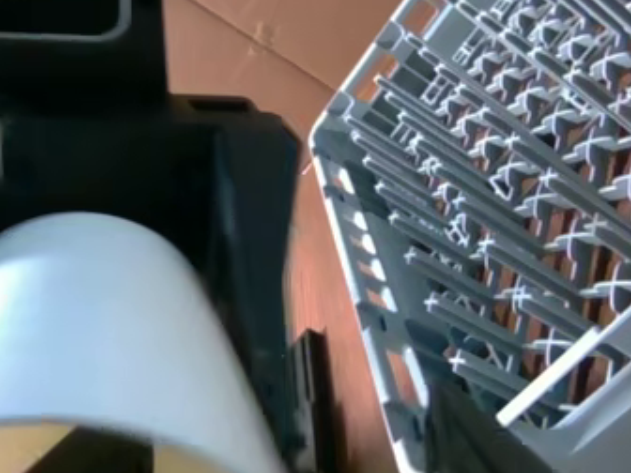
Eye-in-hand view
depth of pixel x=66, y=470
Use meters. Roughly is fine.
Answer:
Approximately 0.07 meters
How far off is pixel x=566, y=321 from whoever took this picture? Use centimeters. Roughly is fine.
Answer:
Approximately 36 centimeters
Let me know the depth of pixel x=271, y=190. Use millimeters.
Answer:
Approximately 142 millimeters
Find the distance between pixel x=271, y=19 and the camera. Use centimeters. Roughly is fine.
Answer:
Approximately 82 centimeters
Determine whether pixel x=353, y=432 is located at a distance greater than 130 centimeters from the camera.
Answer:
No
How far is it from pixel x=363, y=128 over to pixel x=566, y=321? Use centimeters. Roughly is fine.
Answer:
Approximately 38 centimeters
